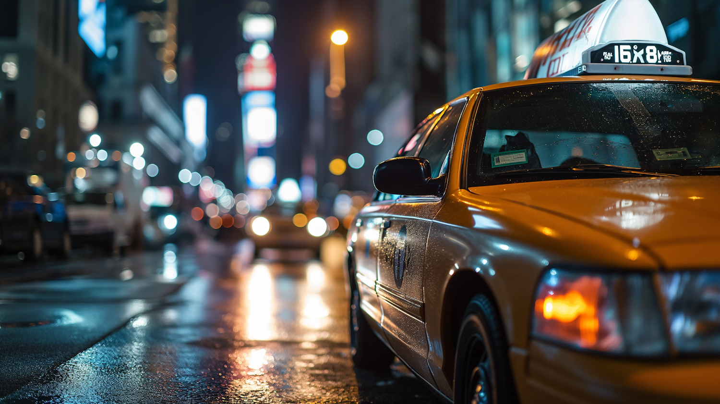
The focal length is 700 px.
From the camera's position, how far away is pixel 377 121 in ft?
208

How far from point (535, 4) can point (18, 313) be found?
57.8 ft

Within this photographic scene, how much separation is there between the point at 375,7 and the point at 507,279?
76492mm

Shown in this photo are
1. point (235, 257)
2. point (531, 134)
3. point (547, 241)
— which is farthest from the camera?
point (235, 257)

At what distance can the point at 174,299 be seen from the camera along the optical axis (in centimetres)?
915

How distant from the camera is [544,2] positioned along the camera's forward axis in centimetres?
2000

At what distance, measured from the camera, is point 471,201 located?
9.86 ft

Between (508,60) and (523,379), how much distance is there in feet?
75.8

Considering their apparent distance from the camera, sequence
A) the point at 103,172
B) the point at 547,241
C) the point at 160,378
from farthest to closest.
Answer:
1. the point at 103,172
2. the point at 160,378
3. the point at 547,241

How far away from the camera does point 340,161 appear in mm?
61750

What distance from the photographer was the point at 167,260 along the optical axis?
1736 cm

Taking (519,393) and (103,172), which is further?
(103,172)

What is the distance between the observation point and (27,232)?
1283 cm

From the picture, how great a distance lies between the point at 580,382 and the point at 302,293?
27.9 feet

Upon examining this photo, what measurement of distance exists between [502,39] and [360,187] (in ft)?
167

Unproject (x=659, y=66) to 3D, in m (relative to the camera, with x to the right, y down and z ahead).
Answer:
(1.84, -0.84, 4.33)

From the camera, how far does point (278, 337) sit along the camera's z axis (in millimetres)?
6484

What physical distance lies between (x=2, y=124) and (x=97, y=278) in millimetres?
3606

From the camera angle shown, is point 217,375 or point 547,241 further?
point 217,375

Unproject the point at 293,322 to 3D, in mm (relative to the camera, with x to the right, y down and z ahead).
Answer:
(-710, 1282, 7520)

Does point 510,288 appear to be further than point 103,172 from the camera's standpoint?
No

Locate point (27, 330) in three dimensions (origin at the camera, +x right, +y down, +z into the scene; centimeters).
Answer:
(-289, 111, 610)

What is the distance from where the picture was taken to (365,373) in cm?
506
